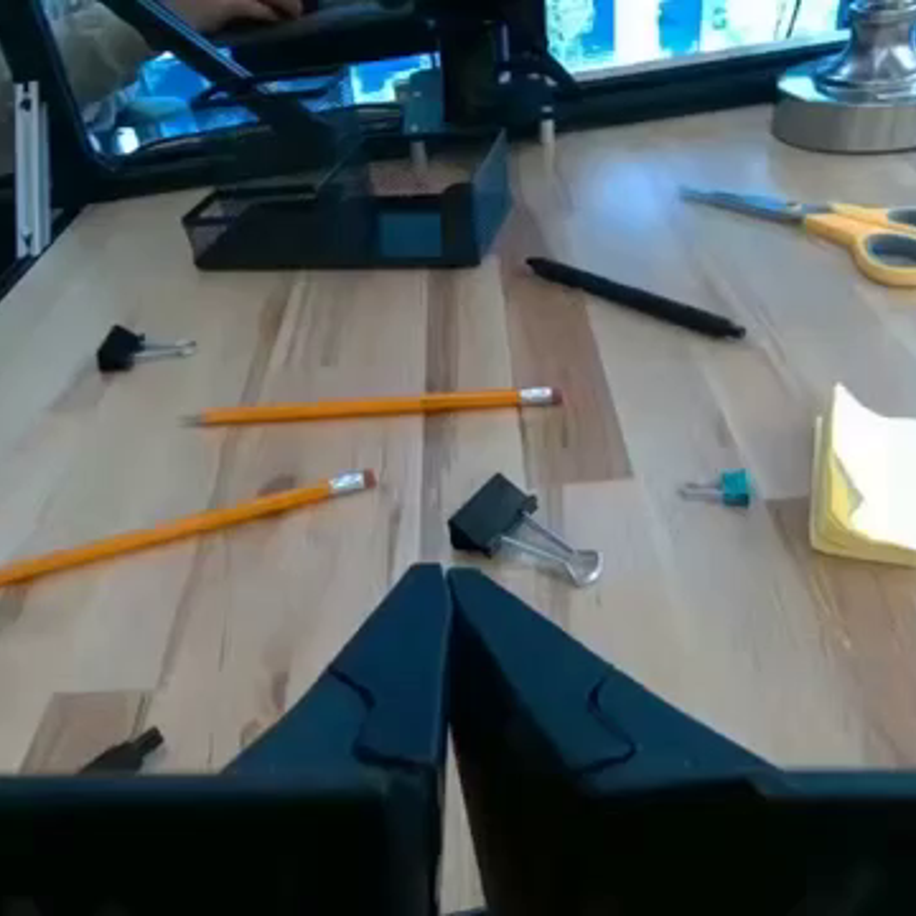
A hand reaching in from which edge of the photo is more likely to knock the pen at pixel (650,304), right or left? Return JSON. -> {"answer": "right"}
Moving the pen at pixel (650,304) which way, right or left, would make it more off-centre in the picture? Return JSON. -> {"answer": "right"}
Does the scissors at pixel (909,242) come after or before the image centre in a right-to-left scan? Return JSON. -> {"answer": "before"}
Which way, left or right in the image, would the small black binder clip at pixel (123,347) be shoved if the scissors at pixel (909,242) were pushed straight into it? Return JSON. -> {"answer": "left"}
